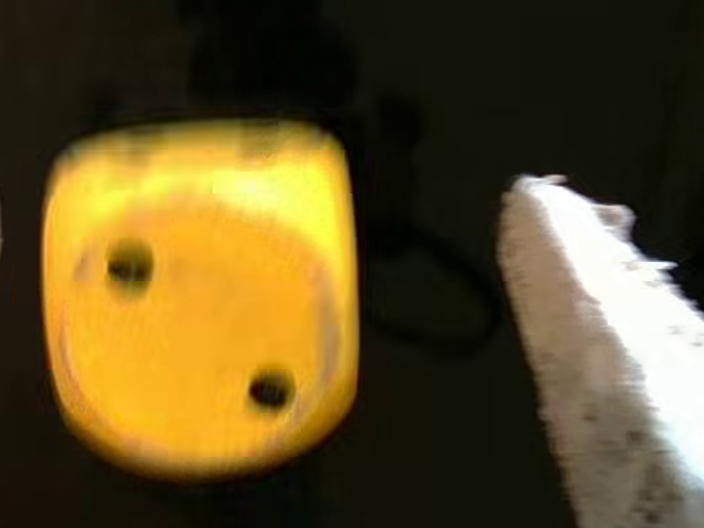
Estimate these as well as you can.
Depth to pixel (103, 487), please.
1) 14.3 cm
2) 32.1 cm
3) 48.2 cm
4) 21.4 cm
4
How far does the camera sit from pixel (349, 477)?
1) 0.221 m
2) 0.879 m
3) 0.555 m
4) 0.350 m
1
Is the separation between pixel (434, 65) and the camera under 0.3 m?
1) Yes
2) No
1
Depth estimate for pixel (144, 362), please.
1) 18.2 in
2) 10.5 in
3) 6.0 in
3
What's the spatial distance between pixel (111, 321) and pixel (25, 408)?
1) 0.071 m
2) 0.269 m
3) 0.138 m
1
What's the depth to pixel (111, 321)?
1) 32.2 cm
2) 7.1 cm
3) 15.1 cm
3
